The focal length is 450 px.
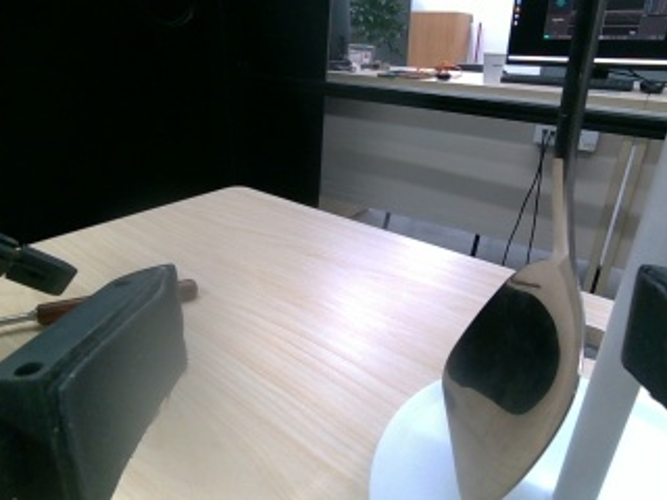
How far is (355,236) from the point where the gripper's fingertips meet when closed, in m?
0.447

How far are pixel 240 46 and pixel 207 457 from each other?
144.6cm

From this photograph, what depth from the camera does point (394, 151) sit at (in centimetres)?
170.9

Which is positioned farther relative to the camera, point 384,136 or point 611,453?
point 384,136

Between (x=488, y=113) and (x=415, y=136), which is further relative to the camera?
(x=415, y=136)

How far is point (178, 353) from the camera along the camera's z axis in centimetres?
9.1

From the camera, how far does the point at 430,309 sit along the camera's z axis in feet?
1.339

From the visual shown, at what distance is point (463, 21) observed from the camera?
424.3 cm

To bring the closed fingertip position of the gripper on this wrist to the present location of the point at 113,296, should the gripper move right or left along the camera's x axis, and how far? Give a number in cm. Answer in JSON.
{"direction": "left", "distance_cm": 5.2}

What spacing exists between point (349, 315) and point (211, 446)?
164mm

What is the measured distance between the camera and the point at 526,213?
58.05 inches

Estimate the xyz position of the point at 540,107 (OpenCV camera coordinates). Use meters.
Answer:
(0.463, -0.319, 0.981)

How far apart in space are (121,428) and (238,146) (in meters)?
1.585

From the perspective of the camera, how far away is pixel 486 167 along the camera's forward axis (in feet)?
4.966

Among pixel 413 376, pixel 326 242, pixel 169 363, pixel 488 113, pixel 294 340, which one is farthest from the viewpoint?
pixel 488 113

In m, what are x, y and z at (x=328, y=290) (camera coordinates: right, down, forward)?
(-0.004, 0.039, 0.441)

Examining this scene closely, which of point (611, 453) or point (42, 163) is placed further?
point (42, 163)

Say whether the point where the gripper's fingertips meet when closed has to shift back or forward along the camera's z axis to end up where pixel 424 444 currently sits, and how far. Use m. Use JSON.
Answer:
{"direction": "forward", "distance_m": 0.146}

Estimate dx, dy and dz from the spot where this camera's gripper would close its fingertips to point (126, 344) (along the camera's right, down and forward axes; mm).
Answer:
(-48, 9, -39)

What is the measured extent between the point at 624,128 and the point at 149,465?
3.350 feet

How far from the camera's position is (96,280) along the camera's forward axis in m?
0.462

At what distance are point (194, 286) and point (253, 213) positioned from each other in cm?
21.3

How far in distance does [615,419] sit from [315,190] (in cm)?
134.4

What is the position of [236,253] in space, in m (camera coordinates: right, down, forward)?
(-0.108, 0.003, 0.518)

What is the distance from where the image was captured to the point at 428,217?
1.716m

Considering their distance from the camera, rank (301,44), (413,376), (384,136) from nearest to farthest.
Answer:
(413,376) < (301,44) < (384,136)

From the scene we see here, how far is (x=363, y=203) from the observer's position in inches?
74.09
